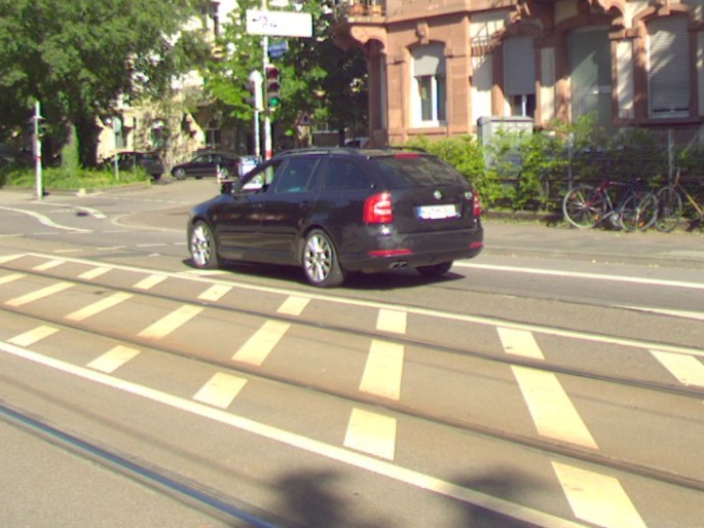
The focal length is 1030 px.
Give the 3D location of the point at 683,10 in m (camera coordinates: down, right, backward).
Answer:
(-4.92, 6.65, -19.77)

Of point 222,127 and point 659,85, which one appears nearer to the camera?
point 659,85

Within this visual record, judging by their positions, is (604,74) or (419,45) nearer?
(604,74)

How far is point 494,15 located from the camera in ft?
77.1

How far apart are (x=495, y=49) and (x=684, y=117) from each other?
5221mm

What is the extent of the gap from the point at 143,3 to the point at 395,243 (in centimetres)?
3214

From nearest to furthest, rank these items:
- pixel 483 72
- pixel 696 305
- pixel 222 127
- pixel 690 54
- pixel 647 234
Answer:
pixel 696 305 < pixel 647 234 < pixel 690 54 < pixel 483 72 < pixel 222 127

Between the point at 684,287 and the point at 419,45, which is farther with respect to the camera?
the point at 419,45

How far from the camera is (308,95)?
1298 inches

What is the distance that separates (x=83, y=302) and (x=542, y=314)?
5.21 m

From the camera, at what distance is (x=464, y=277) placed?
9.98m

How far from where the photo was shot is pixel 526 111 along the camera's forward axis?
77.3ft

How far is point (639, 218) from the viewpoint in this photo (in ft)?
50.3

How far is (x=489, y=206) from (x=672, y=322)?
2174 mm

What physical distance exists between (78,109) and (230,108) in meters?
17.4

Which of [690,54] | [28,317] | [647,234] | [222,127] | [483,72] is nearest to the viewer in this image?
[28,317]

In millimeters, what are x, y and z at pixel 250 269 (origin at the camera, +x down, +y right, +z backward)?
(47, -1165, -12129)

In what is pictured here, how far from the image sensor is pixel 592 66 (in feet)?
72.3

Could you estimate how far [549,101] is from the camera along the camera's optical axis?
74.3 feet

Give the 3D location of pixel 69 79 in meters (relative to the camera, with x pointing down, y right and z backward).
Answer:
(-6.62, -10.33, -37.89)

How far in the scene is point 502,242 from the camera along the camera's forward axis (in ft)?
32.8

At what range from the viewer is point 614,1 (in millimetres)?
20609

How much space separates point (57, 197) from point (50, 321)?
29712 mm
